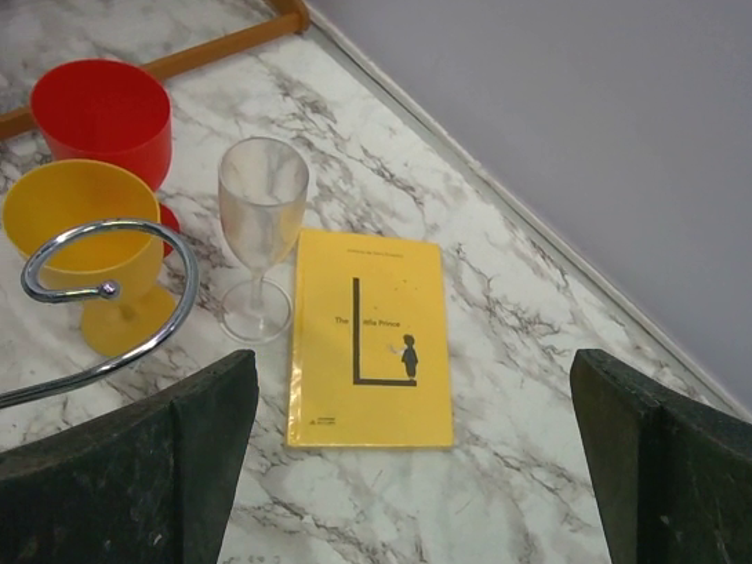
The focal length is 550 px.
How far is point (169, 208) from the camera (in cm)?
52.6
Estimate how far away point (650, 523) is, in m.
0.098
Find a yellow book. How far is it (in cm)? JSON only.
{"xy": [369, 357], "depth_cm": 50.8}
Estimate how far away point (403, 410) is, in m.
0.497
